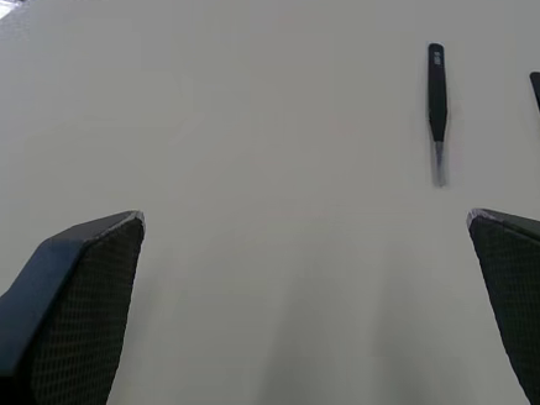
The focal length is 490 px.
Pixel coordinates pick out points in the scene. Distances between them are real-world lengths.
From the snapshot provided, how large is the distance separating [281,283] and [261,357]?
2.4 centimetres

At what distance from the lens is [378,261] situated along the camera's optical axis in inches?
6.05

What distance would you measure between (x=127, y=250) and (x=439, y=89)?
6.91 inches

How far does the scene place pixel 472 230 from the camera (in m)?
0.102

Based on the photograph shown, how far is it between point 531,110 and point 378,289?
0.428 feet

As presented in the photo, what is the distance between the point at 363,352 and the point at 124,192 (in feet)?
0.319

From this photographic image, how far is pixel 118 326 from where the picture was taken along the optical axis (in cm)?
8.7

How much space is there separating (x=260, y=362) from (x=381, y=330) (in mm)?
35

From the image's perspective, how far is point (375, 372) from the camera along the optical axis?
0.130 meters

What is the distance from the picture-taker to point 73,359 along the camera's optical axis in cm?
6.7

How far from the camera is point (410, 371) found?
12.8cm

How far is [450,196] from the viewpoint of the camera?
0.178 m

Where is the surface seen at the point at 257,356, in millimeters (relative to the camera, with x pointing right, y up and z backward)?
(-3, -41, -133)

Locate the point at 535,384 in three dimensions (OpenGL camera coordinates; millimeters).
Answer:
(43, -30, -80)

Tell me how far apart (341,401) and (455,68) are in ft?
0.588

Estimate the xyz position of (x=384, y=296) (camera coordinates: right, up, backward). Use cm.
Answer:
(3.4, -2.8, -14.4)

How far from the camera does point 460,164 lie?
191 mm

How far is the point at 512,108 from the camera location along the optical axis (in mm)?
217
